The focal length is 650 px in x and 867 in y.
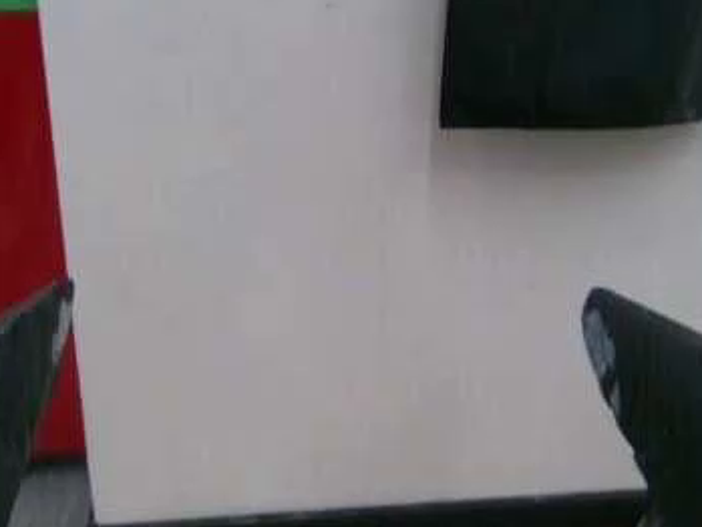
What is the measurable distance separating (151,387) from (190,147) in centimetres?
20.8

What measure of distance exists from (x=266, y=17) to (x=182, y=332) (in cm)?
26.3

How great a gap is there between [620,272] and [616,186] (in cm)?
7.7

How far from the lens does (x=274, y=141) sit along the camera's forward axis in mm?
656

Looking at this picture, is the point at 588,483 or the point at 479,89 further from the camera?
the point at 588,483

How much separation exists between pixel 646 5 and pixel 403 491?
466 mm

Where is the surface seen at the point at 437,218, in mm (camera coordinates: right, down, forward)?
(89, -35, 709)

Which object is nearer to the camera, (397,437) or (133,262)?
(133,262)

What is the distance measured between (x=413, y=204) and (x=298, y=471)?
27.1cm

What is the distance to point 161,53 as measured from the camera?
2.018ft

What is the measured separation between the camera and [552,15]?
25.12 inches

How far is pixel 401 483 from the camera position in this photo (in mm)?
794

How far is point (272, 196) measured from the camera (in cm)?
67.1

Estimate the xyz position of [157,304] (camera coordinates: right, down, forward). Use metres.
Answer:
(-0.208, 0.033, 0.679)

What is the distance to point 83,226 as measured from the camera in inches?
25.34

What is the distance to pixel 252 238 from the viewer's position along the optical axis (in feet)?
2.224

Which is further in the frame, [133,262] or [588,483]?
[588,483]

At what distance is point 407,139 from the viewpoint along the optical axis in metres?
0.680

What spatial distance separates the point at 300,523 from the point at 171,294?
26.9cm

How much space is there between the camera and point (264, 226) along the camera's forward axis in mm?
678

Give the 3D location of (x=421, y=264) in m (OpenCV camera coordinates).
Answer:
(0.073, 0.001, 0.721)
